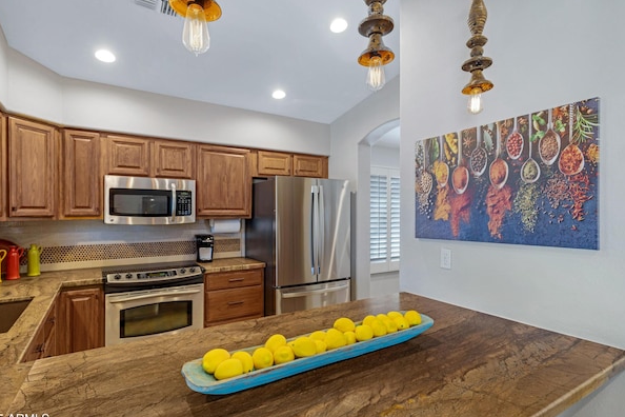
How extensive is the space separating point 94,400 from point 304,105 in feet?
10.8

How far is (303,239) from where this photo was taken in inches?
130

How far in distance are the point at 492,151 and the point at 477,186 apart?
19 centimetres

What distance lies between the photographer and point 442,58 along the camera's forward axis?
1.93m

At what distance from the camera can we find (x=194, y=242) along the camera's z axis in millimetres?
3548

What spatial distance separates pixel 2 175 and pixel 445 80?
300cm

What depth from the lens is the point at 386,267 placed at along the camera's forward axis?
4742 mm

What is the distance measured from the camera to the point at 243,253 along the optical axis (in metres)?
3.81

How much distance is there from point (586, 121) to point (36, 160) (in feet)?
11.3

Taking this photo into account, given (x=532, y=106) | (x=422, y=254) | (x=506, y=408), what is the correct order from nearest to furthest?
(x=506, y=408) → (x=532, y=106) → (x=422, y=254)

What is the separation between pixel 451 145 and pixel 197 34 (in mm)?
1461

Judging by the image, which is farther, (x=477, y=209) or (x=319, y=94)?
(x=319, y=94)

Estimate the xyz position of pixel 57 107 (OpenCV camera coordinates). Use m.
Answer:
(-2.07, -0.81, 2.63)

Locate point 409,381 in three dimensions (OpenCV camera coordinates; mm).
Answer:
(271, 482, 891)

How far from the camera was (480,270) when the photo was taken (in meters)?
1.72

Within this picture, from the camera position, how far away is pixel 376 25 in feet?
3.64

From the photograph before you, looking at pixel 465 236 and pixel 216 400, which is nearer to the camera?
pixel 216 400

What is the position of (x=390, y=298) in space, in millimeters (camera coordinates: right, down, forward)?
(440, 506, 1807)

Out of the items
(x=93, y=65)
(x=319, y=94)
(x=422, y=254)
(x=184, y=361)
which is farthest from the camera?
(x=319, y=94)

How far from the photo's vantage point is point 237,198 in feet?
11.4

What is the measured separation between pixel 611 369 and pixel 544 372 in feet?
0.88

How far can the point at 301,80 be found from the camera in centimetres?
318

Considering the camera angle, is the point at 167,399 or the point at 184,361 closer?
the point at 167,399
